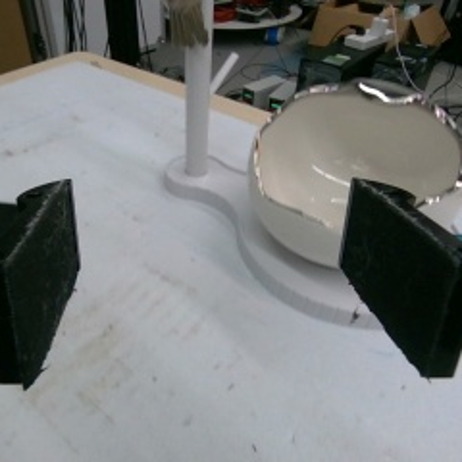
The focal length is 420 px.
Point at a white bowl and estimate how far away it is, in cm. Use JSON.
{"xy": [359, 129], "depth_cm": 30.1}
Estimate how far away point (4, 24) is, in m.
1.748
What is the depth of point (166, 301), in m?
0.289
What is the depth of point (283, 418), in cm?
22.5
